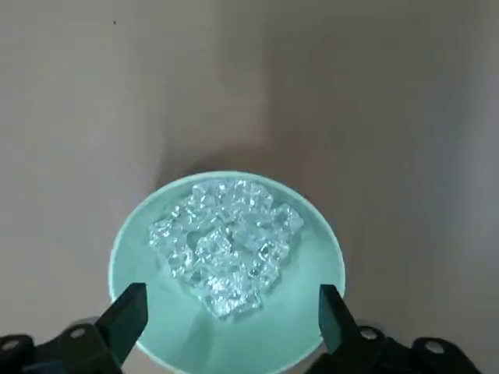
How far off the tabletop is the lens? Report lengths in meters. 0.207 m.
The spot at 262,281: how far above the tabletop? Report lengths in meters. 0.015 m.
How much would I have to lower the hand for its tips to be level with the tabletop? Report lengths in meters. 0.066 m.
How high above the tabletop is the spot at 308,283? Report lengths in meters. 0.026 m.
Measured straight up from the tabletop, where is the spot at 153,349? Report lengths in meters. 0.048 m.
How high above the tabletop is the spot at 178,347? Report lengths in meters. 0.038 m.
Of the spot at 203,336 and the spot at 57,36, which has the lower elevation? The spot at 57,36.
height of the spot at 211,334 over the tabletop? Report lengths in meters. 0.025 m.
